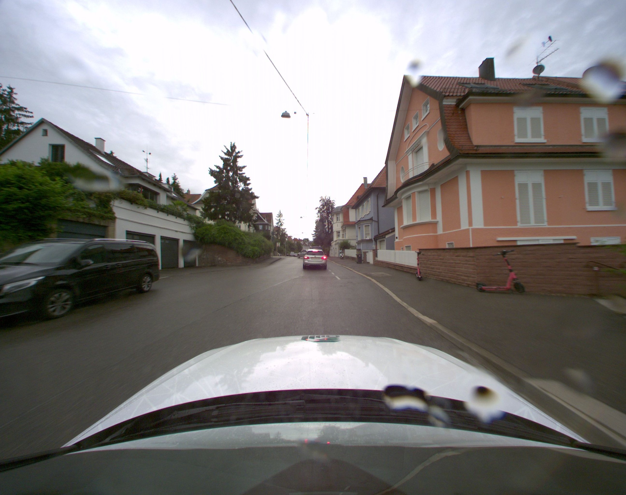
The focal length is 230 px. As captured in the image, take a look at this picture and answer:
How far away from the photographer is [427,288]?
807 cm

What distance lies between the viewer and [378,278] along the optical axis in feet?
36.1

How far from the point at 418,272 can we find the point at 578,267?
517 centimetres

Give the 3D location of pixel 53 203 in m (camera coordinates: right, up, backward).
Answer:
(-10.91, 1.76, -9.70)

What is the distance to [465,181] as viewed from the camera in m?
11.1

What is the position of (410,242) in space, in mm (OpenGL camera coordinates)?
(5912, 212, -14788)

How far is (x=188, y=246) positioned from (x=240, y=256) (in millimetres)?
4567

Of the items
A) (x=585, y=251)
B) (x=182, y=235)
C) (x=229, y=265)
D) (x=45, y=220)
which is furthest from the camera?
(x=229, y=265)

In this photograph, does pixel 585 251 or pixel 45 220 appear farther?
pixel 45 220

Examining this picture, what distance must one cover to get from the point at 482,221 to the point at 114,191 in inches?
750

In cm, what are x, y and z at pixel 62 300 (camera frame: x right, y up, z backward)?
(-597, -125, -548)

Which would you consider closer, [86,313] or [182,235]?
[86,313]

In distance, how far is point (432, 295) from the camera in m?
6.84

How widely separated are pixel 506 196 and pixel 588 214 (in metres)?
4.15

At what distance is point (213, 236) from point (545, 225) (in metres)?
23.1

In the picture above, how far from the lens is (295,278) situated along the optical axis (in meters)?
11.8

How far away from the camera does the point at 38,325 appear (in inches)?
193

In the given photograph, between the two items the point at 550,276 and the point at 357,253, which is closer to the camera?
the point at 550,276

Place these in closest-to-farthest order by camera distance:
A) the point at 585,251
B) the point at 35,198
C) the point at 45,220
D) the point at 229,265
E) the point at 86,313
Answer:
the point at 86,313 < the point at 585,251 < the point at 35,198 < the point at 45,220 < the point at 229,265

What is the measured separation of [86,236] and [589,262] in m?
19.1

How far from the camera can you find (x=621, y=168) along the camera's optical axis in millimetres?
11329

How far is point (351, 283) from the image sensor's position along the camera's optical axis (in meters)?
10.1

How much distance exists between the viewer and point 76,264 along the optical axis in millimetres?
5933
